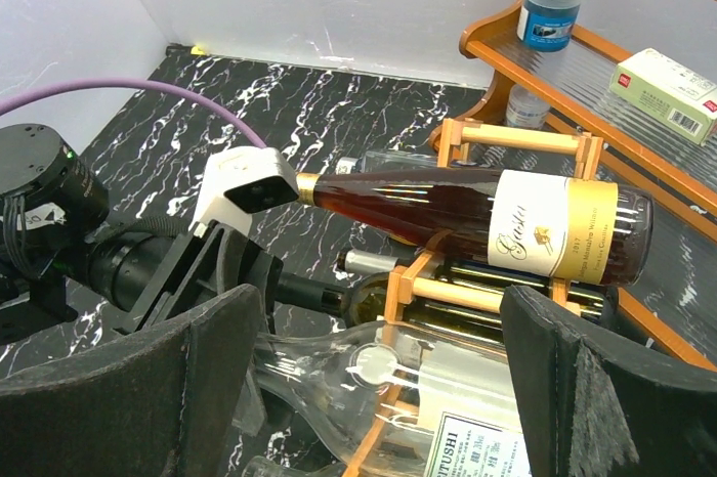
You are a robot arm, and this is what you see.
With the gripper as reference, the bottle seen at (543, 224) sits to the right.
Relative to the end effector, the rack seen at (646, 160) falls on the right.
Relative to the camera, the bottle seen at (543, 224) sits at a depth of 30.3 cm.
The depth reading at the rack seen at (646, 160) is 41.3 cm.
